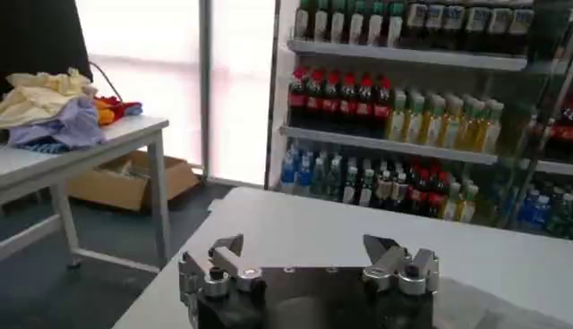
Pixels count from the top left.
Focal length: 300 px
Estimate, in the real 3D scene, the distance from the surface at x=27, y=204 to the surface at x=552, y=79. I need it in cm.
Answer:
About 272.5cm
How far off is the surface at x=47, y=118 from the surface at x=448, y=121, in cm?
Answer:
About 129.6cm
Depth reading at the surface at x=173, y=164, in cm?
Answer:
About 210.7cm
